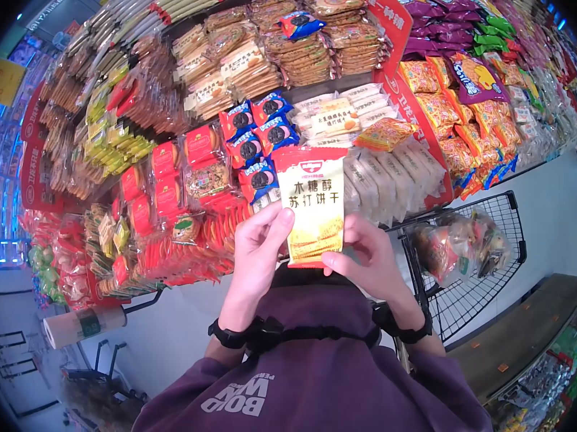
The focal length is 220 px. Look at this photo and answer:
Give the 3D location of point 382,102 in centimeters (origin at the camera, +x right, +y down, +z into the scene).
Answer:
(17.7, -21.8, 35.6)

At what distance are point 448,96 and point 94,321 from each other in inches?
37.85

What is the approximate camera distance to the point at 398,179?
0.301m

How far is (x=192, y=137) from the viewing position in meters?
0.367

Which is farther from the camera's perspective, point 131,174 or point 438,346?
point 131,174

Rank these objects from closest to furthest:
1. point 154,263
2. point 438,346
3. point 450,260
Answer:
point 438,346
point 154,263
point 450,260

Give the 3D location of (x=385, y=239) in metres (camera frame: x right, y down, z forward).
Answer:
(0.109, 0.026, 0.234)

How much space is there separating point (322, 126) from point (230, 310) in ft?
1.058

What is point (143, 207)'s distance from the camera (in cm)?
38.1

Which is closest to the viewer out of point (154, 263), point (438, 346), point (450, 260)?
point (438, 346)

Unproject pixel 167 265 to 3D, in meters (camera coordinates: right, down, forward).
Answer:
(-0.231, 0.093, 0.371)

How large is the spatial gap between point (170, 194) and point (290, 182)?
0.284m

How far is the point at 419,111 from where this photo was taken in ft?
0.950

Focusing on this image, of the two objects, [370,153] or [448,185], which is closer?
[448,185]

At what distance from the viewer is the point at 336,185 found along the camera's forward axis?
0.655 ft

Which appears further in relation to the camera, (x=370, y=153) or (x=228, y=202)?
(x=228, y=202)

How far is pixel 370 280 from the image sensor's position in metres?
0.230

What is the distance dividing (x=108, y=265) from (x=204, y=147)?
42.2 cm

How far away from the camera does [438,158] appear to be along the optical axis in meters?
0.287

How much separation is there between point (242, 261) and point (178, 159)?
0.882ft

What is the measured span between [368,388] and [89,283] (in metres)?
0.663

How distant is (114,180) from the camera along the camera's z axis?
0.409 metres

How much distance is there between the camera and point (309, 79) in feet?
1.107
